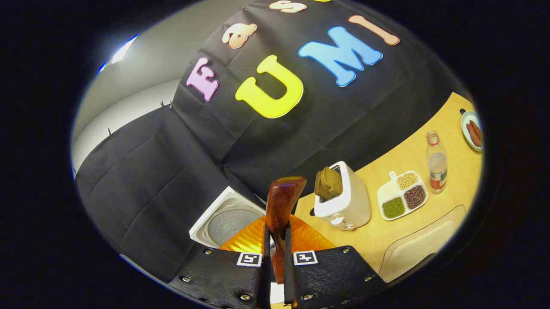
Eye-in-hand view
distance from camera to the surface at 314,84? 54.5 centimetres
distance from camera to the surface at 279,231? 10.3 centimetres
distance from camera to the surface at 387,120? 48.8 centimetres
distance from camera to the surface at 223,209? 34.3 centimetres
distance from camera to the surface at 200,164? 89.2 centimetres
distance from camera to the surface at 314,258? 5.8 centimetres
